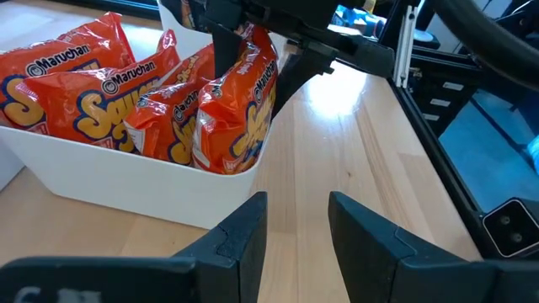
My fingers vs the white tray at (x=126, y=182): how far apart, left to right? 11.8 cm to the left
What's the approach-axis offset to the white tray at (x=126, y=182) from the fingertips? 8.4 cm
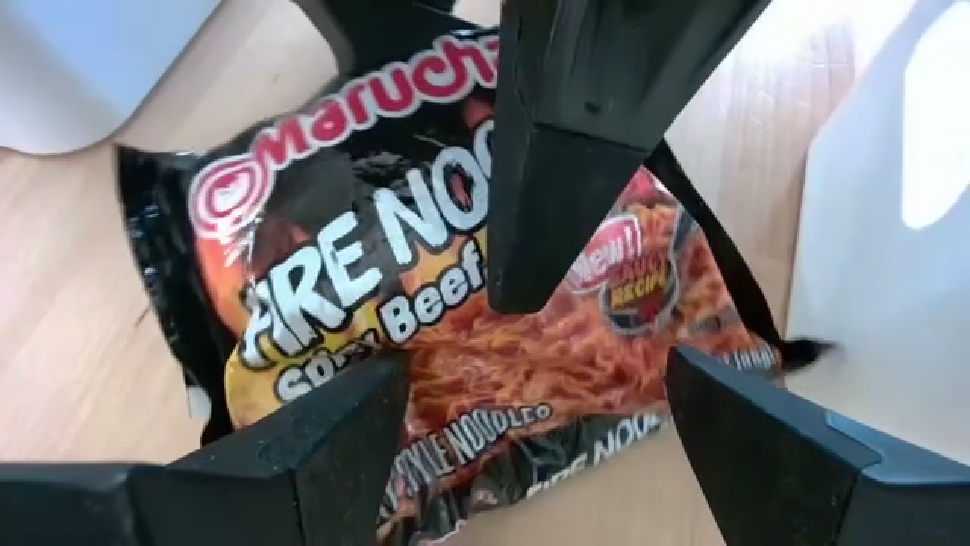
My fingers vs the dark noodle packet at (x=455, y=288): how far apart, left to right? 1.7 cm to the left
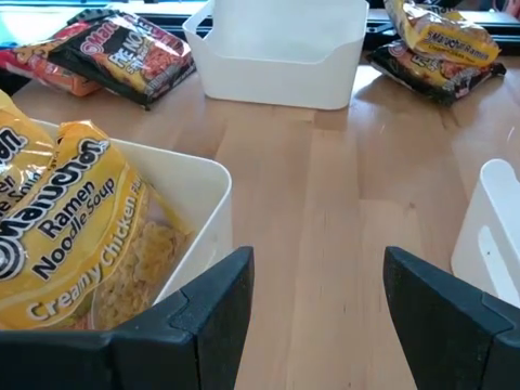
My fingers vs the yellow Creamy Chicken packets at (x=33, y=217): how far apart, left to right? 12.8 cm to the left
